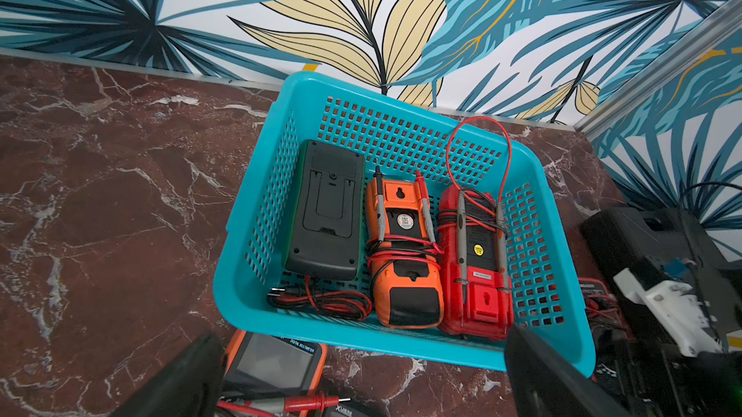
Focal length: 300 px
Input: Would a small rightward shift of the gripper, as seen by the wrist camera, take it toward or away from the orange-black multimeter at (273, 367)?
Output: away from
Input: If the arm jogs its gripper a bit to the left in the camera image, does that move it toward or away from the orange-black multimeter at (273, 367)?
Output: toward
